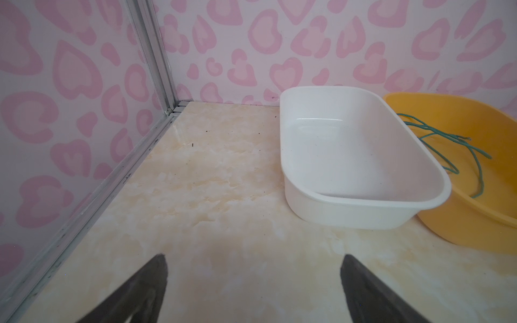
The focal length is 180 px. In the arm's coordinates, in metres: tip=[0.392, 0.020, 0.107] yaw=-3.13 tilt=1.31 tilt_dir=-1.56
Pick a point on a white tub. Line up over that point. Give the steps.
White tub: at (363, 175)
Spot straight below the gripper: (249, 313)
Gap right in the picture ≈ 0.167 m
Gap up in the picture ≈ 0.145 m
Picture right, in the arm's axes = (cos(yaw), sin(yaw)) = (cos(-3.13), sin(-3.13)) = (-1.000, -0.012)
Picture up, in the arm's axes = (-sin(yaw), cos(yaw)) = (0.012, -1.000)
Move = gap right × picture right + gap up × picture up = 0.167 × (-1.000, -0.012) + 0.145 × (0.012, -1.000) = (-0.165, -0.147) m
Target = tip + move = (0.392, 0.020) + (-0.165, -0.147) = (0.227, -0.127) m
Length of the move = √((-0.165)² + (-0.147)²) = 0.221 m
Lined up before the move (within 0.02 m)? 0.221 ≥ 0.02, so no
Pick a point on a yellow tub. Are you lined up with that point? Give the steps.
Yellow tub: at (465, 219)
Spot straight below the gripper: (249, 313)
Gap right in the picture ≈ 0.206 m
Gap up in the picture ≈ 0.055 m
Picture right, in the arm's axes = (cos(yaw), sin(yaw)) = (cos(-3.13), sin(-3.13)) = (-1.000, -0.012)
Picture up, in the arm's axes = (-sin(yaw), cos(yaw)) = (0.012, -1.000)
Move = gap right × picture right + gap up × picture up = 0.206 × (-1.000, -0.012) + 0.055 × (0.012, -1.000) = (-0.205, -0.057) m
Target = tip + move = (0.392, 0.020) + (-0.205, -0.057) = (0.187, -0.037) m
Length of the move = √((-0.205)² + (-0.057)²) = 0.213 m
Lined up (within 0.02 m)? 0.213 ≥ 0.02, so no
